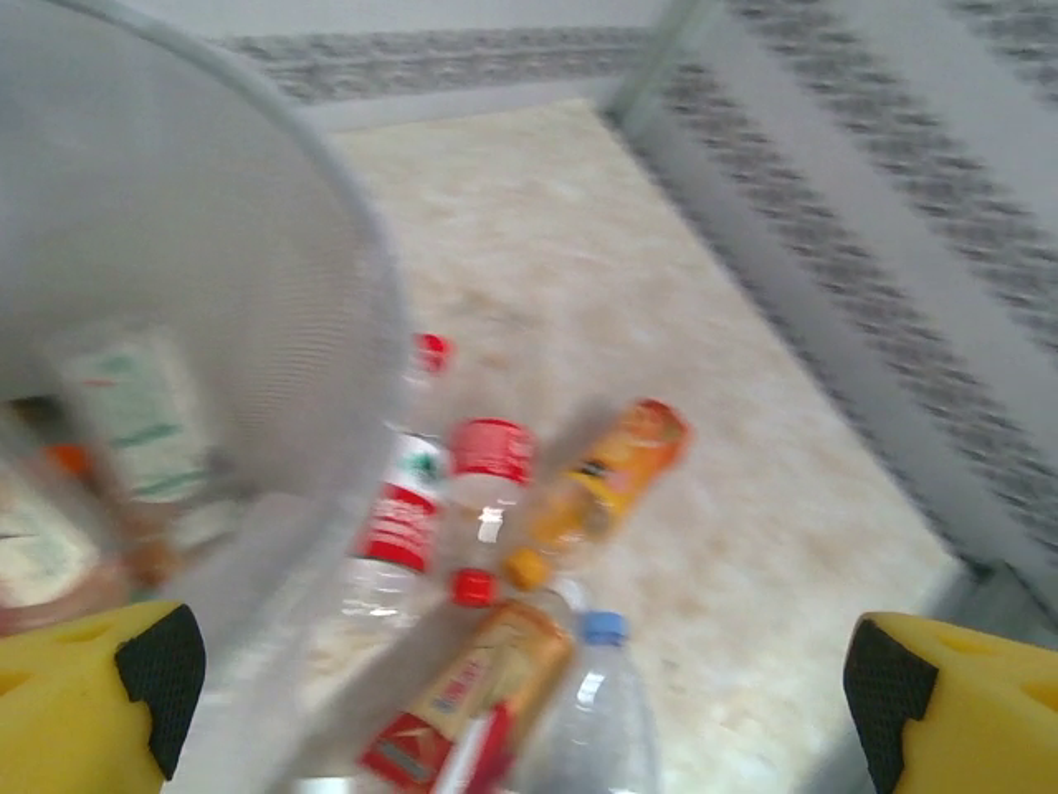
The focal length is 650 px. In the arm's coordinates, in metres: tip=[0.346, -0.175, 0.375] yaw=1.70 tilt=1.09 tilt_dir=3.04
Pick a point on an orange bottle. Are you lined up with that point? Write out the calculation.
Orange bottle: pixel (604, 480)
Spot straight below the gripper: (274, 778)
Gap right in the picture ≈ 0.191 m
Gap up in the picture ≈ 0.198 m
Picture right, in the arm's axes = (cos(yaw), sin(yaw)) = (cos(1.70), sin(1.70)) = (-0.129, 0.992)
Picture up, in the arm's axes = (-sin(yaw), cos(yaw)) = (-0.992, -0.129)
Move = gap right · picture right + gap up · picture up = 0.191 · (-0.129, 0.992) + 0.198 · (-0.992, -0.129) = (-0.221, 0.164) m
Target = tip + move = (0.346, -0.175) + (-0.221, 0.164) = (0.125, -0.011) m
Length of the move = √((-0.221)² + 0.164²) = 0.275 m
Lined up (within 0.02 m)? 0.275 ≥ 0.02, so no
